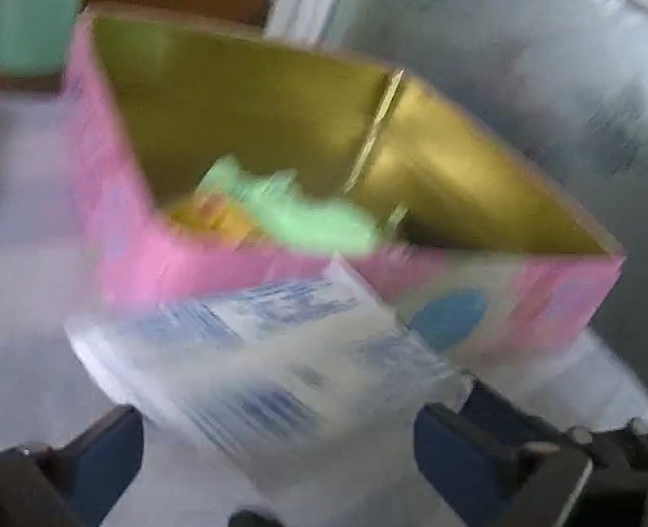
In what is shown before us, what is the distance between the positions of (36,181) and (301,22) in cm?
46.9

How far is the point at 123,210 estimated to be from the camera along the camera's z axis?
0.786 ft

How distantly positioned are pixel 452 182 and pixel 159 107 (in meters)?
0.259

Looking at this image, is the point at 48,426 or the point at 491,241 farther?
the point at 491,241

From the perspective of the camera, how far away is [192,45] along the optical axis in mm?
481

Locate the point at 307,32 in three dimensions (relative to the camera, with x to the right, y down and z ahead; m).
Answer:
(-0.018, -0.280, 0.705)

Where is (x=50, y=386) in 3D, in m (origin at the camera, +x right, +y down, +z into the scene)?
(-0.108, 0.049, 0.222)

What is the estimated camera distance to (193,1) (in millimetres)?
607

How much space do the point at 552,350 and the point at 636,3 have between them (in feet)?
1.039

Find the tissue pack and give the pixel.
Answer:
[275,359]

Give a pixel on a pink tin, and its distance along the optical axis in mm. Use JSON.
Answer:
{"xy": [513, 301], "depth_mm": 316}

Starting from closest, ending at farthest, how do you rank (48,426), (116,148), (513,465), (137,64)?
(513,465), (48,426), (116,148), (137,64)

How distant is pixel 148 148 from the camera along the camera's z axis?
0.437m

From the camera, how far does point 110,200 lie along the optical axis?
25.8 centimetres

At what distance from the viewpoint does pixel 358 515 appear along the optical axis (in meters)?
0.230

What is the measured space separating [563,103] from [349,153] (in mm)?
211

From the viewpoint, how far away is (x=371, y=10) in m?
0.650

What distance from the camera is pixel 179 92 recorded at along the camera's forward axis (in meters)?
0.500

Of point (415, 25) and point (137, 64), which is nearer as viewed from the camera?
point (137, 64)
